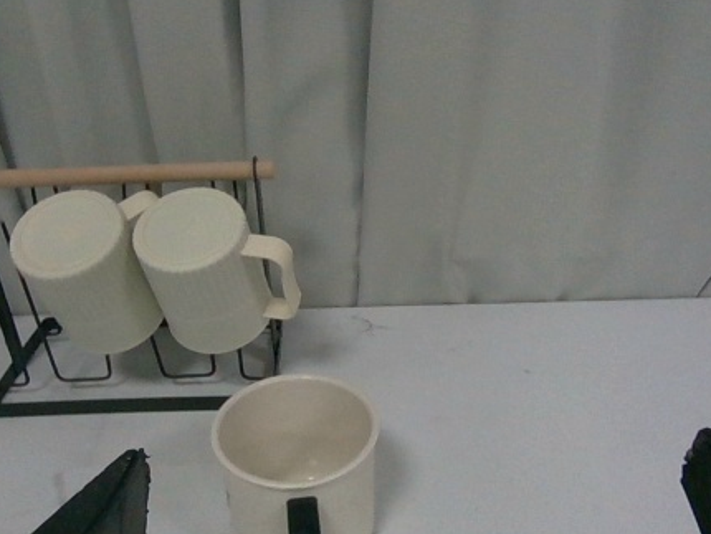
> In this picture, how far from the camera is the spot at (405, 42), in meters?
Somewhere near 0.489m.
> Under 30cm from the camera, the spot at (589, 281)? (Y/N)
N
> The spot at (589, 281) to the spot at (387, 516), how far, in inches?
Just about 13.4in.
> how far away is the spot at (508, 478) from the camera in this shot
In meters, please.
0.446m or so.
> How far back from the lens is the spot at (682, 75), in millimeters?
Depth: 522mm.
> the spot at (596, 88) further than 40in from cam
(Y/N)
N
